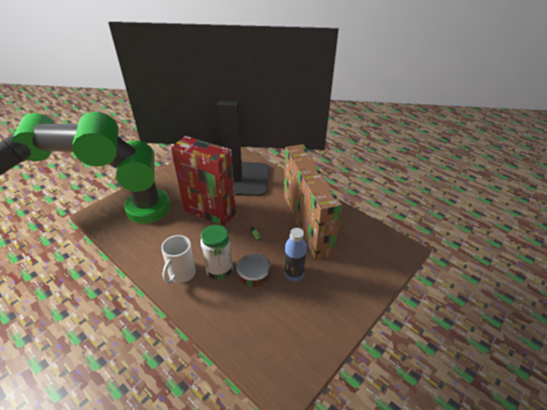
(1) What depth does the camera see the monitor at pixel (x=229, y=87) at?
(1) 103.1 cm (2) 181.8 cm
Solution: (1)
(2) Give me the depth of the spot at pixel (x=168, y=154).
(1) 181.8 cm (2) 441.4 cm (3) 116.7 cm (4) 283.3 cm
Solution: (4)
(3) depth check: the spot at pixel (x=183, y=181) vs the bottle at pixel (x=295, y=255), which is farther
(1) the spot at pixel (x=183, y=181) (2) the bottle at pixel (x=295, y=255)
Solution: (1)
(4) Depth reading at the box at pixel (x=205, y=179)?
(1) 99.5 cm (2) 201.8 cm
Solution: (1)
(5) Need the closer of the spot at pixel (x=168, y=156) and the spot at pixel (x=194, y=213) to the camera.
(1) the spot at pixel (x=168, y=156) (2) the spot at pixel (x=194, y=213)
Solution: (2)
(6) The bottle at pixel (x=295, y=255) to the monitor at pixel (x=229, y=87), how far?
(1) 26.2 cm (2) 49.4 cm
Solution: (2)
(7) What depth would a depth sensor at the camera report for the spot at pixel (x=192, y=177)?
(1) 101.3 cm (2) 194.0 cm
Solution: (1)
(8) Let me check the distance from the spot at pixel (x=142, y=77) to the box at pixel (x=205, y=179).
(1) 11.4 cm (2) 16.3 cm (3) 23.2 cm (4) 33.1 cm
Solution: (4)
